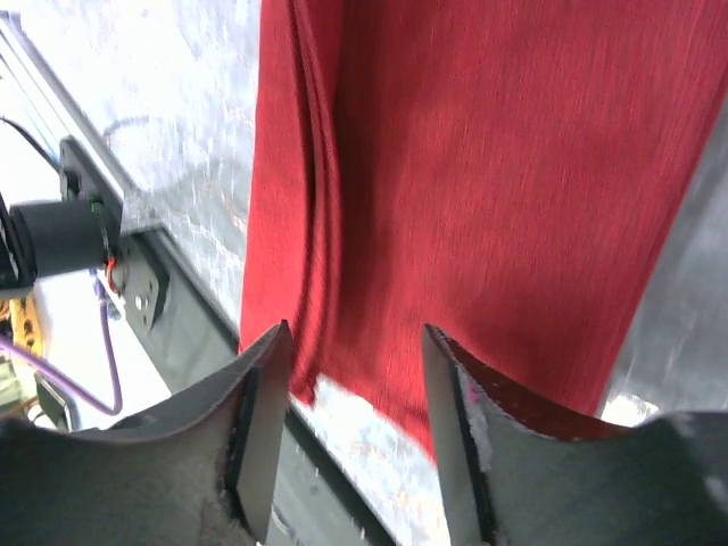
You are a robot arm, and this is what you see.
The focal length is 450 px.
Question for the scene: gripper goes 74 mm ahead in its facing direction — is the cloth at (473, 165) still beyond it?

No.

Does the cloth appear on the left or right relative to the tool tip?

With the gripper as reference, the cloth sits to the right.

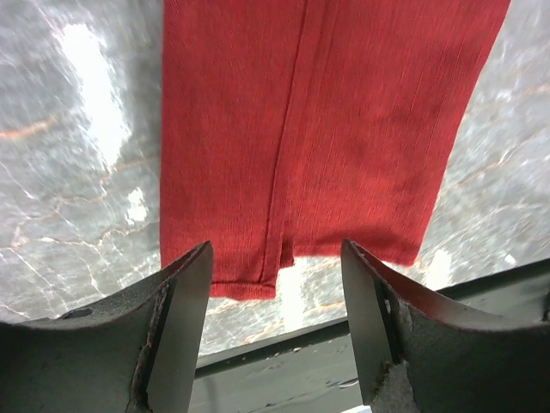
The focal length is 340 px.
Question for the scene: gripper goes 45 mm ahead in its facing direction — is the cloth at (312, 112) still beyond it?

Yes.

Does the cloth appear on the left or right relative to the tool tip?

With the gripper as reference, the cloth sits to the right.

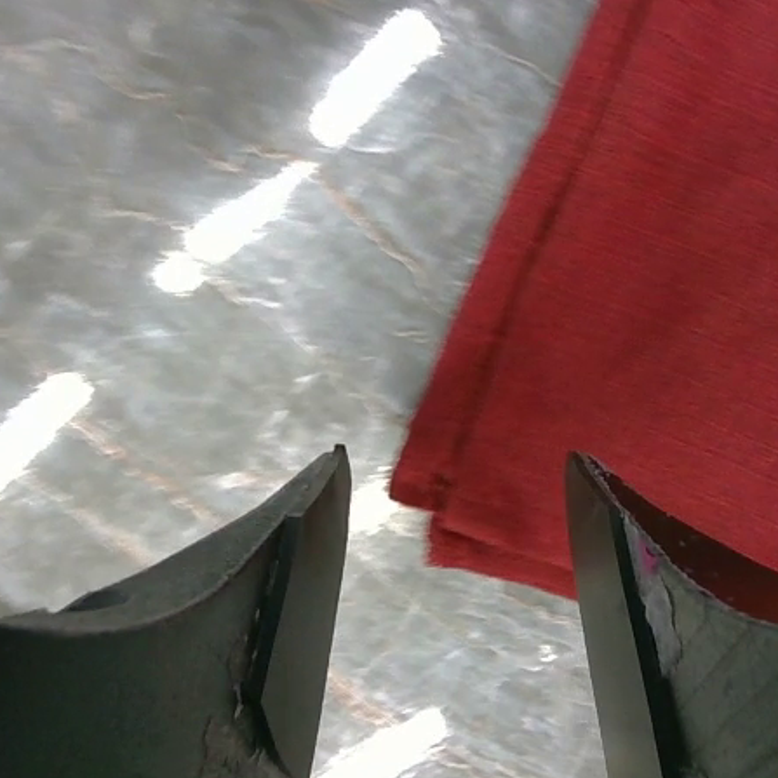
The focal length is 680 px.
Question for the scene: gripper goes 70 mm ahead in its facing direction — is the cloth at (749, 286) still beyond it?

No.

Does the cloth appear on the left or right relative to the tool tip?

With the gripper as reference, the cloth sits to the right.

